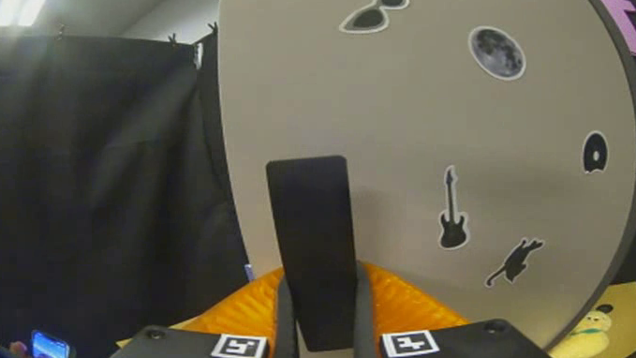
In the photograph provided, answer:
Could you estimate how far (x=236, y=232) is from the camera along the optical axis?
114.6 cm

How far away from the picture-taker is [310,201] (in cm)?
12.6

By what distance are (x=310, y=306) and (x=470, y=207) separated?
11.1 cm

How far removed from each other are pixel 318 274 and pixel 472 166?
0.111 m

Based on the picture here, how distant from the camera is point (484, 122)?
0.525 feet

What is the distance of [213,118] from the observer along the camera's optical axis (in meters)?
1.204

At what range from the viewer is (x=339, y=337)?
0.447 feet

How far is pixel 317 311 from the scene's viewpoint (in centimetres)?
13.4

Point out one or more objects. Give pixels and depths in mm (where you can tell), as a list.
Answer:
- yellowish tabletop (626, 321)
- toy (586, 339)
- phone (51, 356)
- door (421, 114): 162 mm
- pale grey wall (167, 17)

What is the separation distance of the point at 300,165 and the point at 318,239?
1.46 inches

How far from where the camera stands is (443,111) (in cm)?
16.1

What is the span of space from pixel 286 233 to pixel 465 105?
0.129 m

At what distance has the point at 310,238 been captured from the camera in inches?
5.05

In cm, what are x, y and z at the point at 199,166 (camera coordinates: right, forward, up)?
(-48.2, 118.0, 5.5)

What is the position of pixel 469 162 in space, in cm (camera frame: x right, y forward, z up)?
(8.8, 16.4, 1.0)
